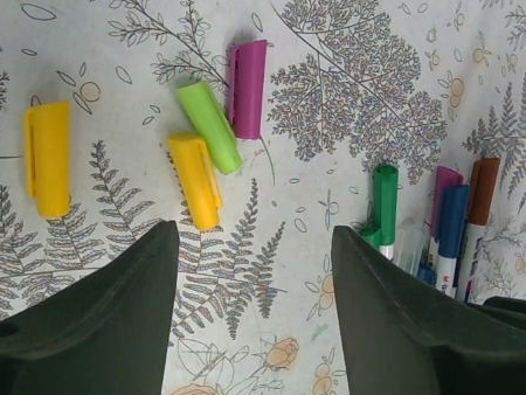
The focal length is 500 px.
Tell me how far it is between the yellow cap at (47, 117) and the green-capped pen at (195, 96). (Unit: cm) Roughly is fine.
The distance is about 5 cm.
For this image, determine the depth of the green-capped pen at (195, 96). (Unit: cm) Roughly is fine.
Maybe 20 cm.
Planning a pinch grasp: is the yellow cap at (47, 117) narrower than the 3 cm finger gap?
Yes.
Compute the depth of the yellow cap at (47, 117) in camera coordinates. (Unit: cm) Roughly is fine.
Looks like 17 cm.
